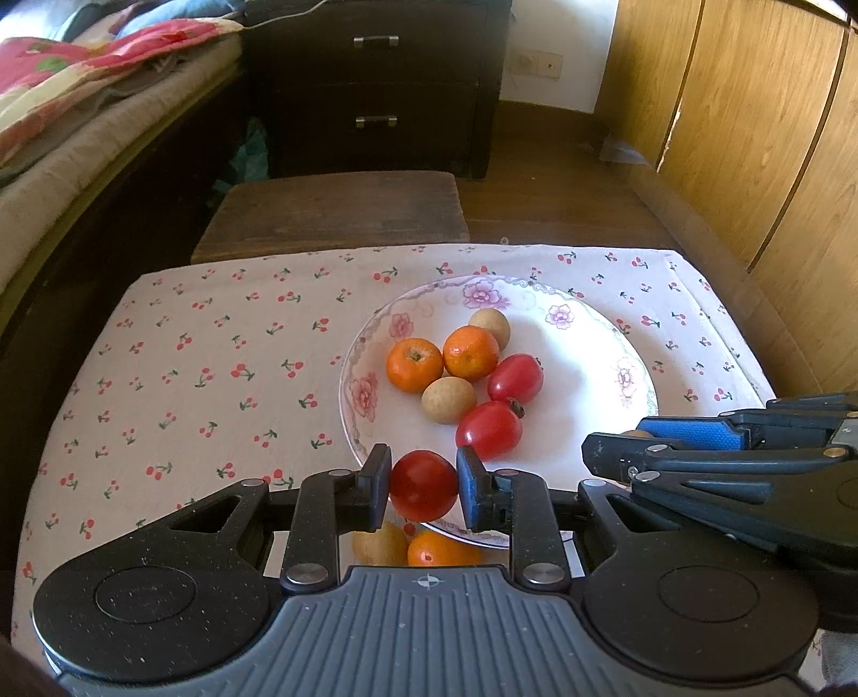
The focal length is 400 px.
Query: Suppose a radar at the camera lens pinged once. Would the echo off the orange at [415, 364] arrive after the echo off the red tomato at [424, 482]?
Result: yes
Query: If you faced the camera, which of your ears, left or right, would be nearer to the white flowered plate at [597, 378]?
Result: left
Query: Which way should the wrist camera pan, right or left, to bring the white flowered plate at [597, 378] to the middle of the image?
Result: right
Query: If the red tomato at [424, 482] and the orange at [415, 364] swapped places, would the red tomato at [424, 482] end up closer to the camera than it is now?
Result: no
